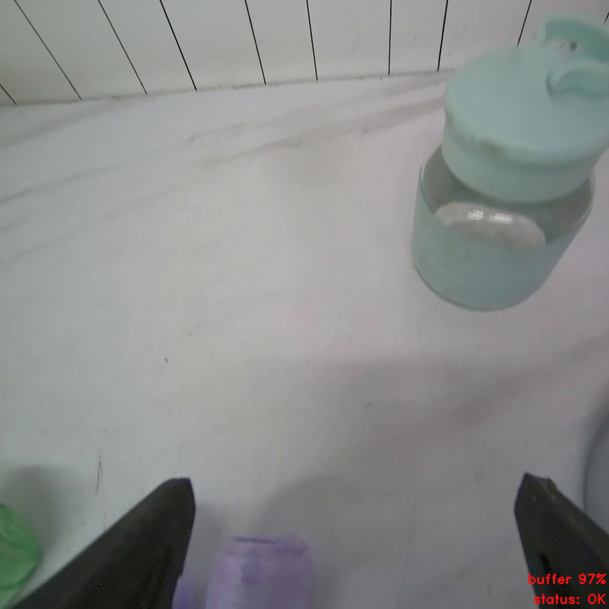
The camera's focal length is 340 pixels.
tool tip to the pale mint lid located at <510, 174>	121 mm
